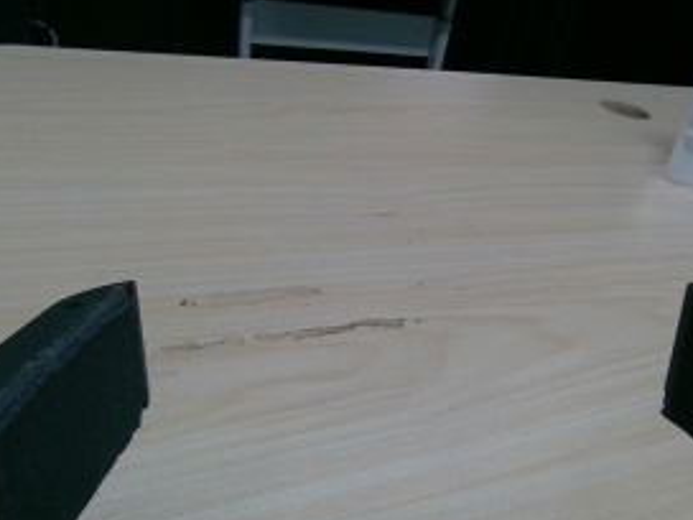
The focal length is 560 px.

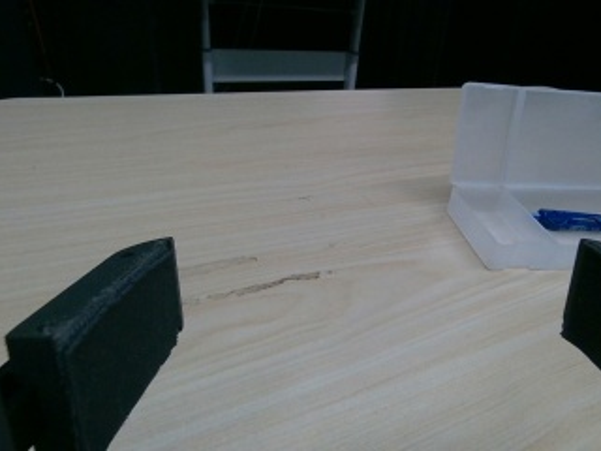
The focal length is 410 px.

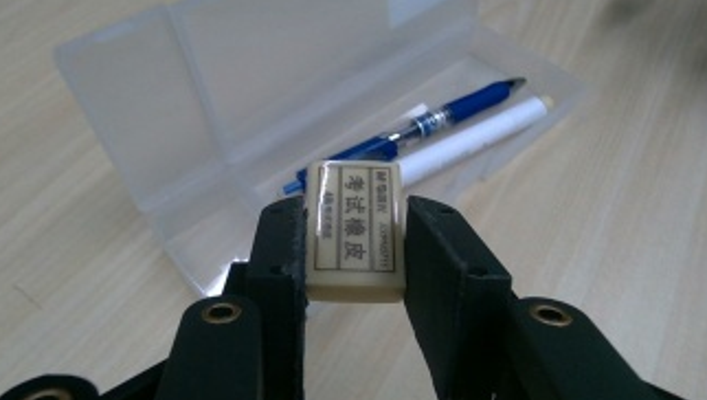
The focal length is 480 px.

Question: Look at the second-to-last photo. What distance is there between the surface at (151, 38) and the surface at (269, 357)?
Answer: The Euclidean distance from the surface at (151, 38) to the surface at (269, 357) measures 156.5cm.

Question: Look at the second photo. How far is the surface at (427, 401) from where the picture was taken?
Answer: As far as I can tell, the surface at (427, 401) is 16.7cm from the camera.

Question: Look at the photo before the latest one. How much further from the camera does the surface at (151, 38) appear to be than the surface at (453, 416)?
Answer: The additional distance from the camera to the surface at (151, 38), beyond the surface at (453, 416), is 131.7cm.

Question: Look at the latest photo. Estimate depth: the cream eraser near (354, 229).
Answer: The z-distance from the camera to the cream eraser near (354, 229) is 11.4cm.

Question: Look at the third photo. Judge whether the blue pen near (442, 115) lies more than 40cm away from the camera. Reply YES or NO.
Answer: NO

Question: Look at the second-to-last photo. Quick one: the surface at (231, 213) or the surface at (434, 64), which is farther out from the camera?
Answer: In terms of distance to the camera, between the surface at (434, 64) and the surface at (231, 213) the larger belongs to the surface at (434, 64).

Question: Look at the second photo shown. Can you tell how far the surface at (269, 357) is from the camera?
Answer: In camera coordinates, the surface at (269, 357) has a depth of 18.4cm.

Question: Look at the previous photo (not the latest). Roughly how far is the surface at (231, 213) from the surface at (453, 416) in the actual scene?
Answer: The real-world distance between the surface at (231, 213) and the surface at (453, 416) is approximately 18.3cm.

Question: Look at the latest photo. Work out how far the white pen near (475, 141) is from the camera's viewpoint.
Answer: The range from the camera to the white pen near (475, 141) is 23.4cm.

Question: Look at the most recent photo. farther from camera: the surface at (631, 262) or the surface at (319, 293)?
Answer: Of the surface at (631, 262) and the surface at (319, 293), the more remote from the camera is the surface at (631, 262).

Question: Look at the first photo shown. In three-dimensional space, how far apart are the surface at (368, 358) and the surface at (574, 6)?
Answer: The surface at (368, 358) and the surface at (574, 6) sit about 164.2cm from each other.

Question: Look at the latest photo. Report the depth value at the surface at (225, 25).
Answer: The distance from the camera to the surface at (225, 25) comes out to 17.7cm.

